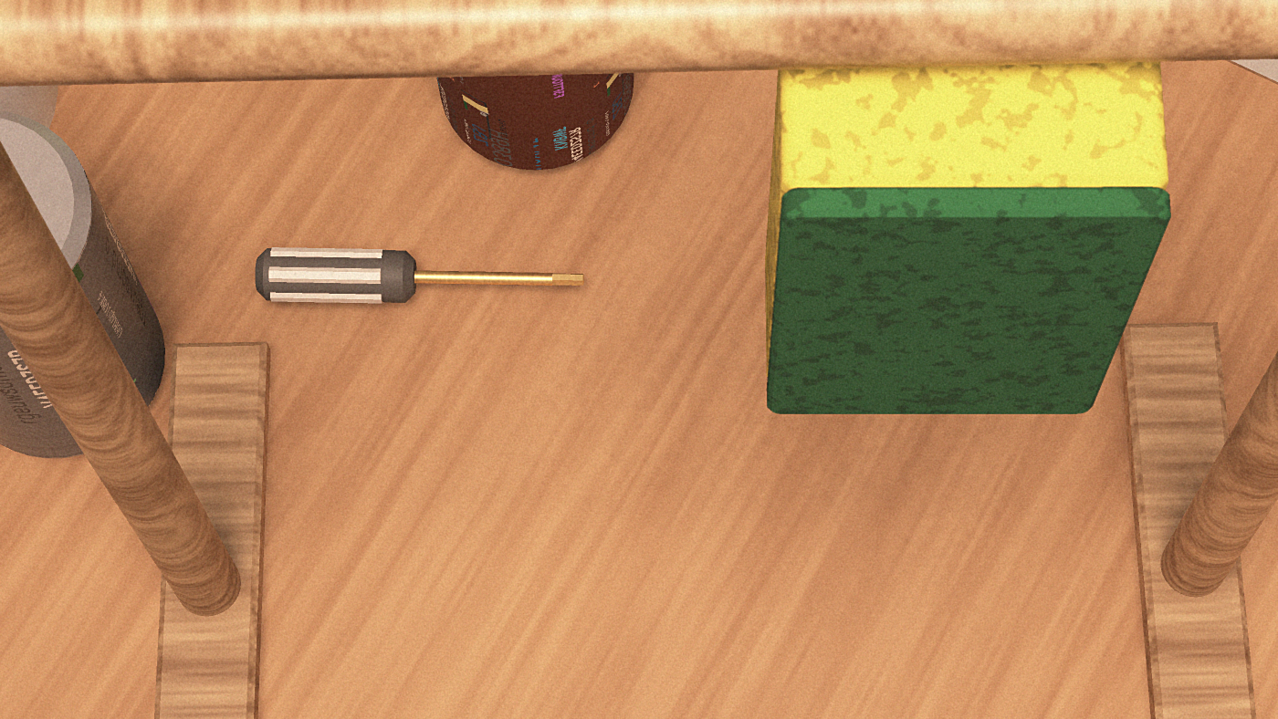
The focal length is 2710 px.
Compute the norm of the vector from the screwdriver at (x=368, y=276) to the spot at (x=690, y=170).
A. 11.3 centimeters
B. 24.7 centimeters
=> A
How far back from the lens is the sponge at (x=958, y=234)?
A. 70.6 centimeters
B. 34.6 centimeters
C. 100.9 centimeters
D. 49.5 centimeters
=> D
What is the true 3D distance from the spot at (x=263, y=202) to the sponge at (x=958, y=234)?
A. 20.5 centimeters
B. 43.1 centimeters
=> B
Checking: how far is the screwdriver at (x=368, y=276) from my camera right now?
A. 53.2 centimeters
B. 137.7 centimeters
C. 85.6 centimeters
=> C
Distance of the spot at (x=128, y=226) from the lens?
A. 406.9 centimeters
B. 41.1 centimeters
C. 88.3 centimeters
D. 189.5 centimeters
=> C
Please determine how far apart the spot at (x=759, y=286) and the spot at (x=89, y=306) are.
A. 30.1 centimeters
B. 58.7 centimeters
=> A
